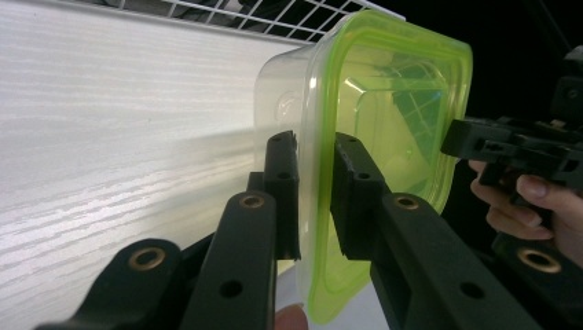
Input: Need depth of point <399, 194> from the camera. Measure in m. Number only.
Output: 0.081
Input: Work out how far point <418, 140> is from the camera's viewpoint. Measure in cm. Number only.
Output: 19.6
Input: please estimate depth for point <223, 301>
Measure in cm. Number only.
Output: 4.9
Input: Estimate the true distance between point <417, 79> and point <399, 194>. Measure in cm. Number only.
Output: 12.5
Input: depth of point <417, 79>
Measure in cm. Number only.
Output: 18.1
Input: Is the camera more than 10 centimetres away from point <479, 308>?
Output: No.
